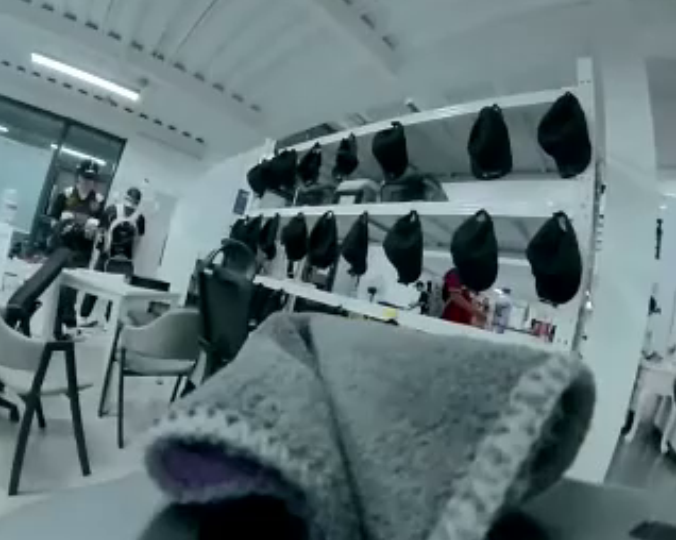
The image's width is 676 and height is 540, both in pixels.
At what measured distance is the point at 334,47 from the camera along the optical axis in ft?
7.53

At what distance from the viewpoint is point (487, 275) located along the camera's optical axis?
943 mm

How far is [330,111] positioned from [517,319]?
2.90 m

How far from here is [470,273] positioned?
0.96 meters

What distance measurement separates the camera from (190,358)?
4.939 feet

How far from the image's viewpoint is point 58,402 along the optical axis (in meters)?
1.46

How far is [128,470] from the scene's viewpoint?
1187 millimetres

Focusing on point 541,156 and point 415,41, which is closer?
point 541,156

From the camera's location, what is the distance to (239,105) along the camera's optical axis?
3.42m

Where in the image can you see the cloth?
(379, 430)

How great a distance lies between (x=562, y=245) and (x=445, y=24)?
74.82 inches

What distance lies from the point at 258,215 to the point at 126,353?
113.2 centimetres

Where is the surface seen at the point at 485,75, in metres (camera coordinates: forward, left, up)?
(2.148, -1.142, 1.507)

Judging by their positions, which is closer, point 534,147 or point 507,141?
point 507,141

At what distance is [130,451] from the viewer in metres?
1.33

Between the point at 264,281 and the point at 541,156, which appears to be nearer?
the point at 541,156

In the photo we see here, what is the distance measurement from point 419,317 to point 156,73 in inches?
136.61

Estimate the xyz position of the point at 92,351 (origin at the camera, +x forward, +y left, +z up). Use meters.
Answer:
(2.362, 2.169, -0.717)
